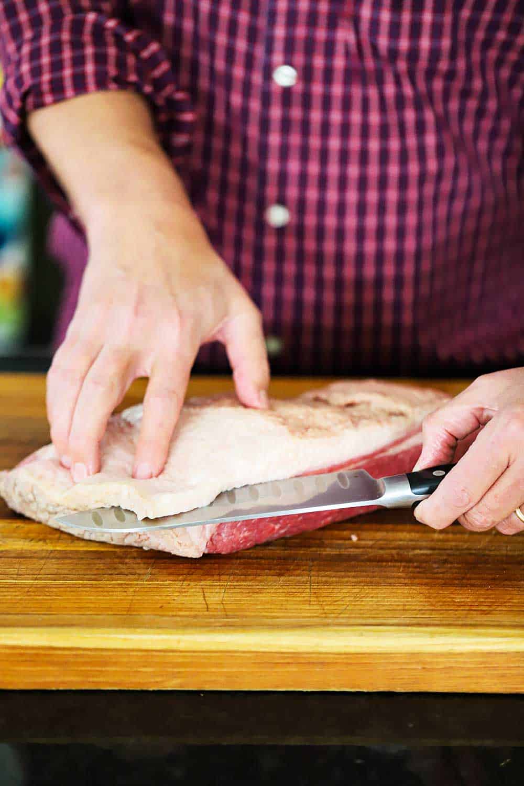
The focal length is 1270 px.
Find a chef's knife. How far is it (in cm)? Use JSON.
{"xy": [275, 501], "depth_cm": 71.0}
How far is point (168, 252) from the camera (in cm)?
79.3
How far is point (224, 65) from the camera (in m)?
0.912
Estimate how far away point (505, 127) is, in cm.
94.5
